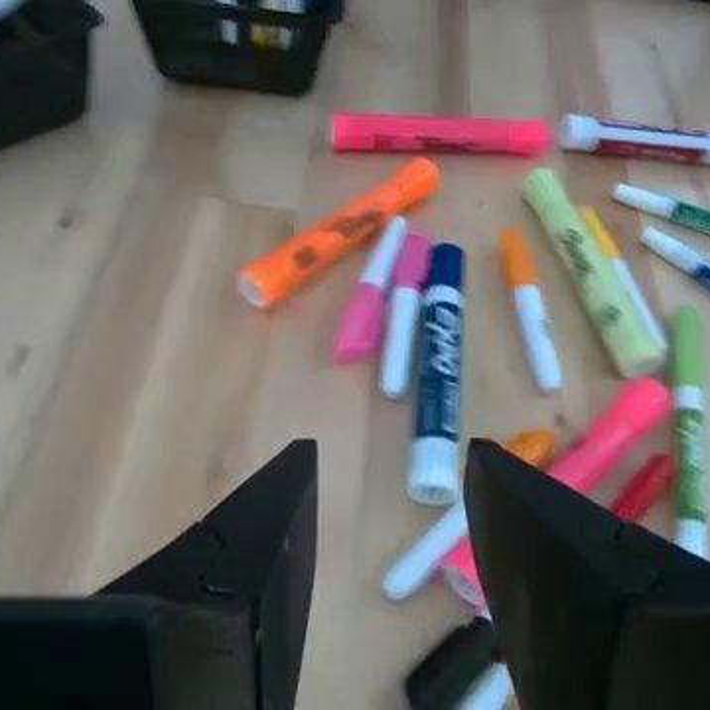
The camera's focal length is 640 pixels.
If this image is rotated 90 degrees clockwise, would the red marker at (606, 137) end up above or below the gripper? Answer: Below.
If some code reports x(the red marker at (606, 137)) < x(the orange marker at (269, 279)) for this photo, which way across the image, left or right, does its x-axis run? Answer: Left.
If the white marker at (415, 257) tows the orange marker at (269, 279) behind it, which way is the pair heading in the image, right or left? Answer: Right.
A graduated filter darkens the photo progressively toward its top edge. Which of the orange marker at (269, 279) or the red marker at (606, 137) gets darkened more? Answer: The red marker.
